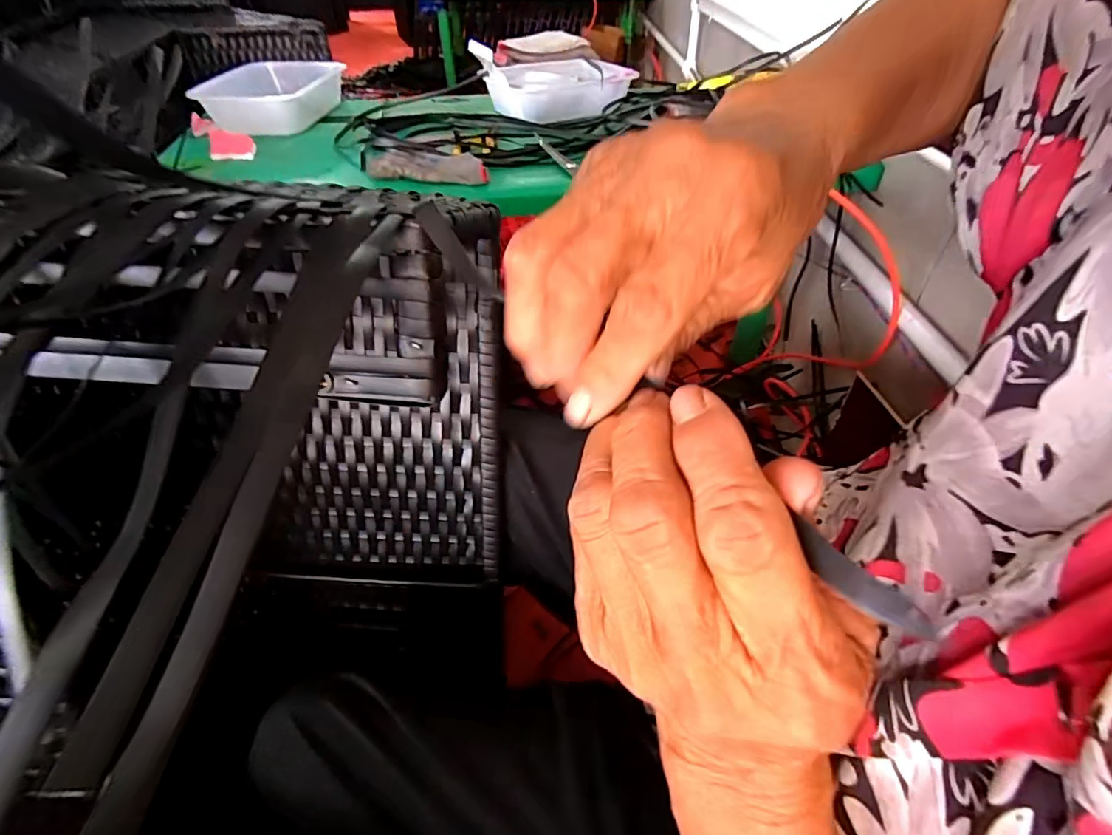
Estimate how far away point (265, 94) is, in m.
0.990
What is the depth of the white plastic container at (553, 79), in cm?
103.7
